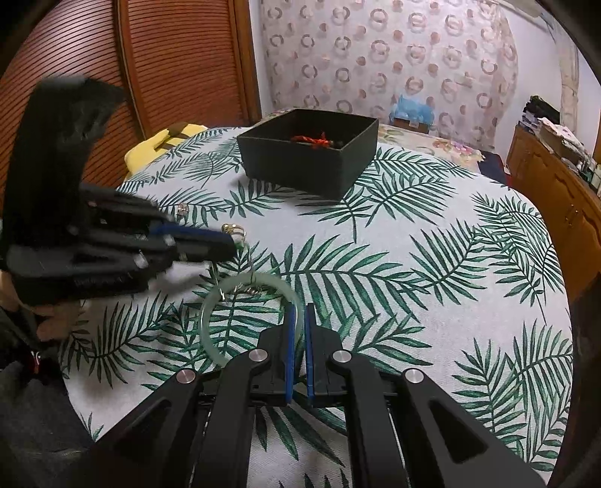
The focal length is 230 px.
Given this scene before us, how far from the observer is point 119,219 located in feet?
0.405

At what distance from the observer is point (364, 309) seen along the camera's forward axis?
0.490 feet

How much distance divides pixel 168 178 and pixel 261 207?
198mm

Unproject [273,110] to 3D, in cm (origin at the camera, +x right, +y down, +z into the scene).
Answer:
(-28.2, -151.3, 209.8)

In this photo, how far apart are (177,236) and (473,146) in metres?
2.274

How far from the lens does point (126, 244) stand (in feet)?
0.315

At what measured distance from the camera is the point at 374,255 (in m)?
0.179

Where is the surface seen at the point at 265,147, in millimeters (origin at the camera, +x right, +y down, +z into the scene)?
(-36, -111, 223)

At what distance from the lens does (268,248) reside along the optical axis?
19.2 cm

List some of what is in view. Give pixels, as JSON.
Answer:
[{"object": "pale green jade bangle", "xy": [210, 323]}, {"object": "wooden shutter door", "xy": [169, 56]}]

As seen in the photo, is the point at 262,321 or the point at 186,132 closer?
the point at 262,321

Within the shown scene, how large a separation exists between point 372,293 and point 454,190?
19.2 cm

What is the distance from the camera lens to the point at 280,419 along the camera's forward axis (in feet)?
0.348

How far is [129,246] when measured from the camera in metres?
0.097

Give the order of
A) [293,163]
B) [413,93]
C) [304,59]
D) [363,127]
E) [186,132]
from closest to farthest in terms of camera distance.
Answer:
1. [293,163]
2. [363,127]
3. [186,132]
4. [413,93]
5. [304,59]

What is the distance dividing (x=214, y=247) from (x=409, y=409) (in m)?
0.138

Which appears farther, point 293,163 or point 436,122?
point 436,122

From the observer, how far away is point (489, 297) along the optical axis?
0.139 meters
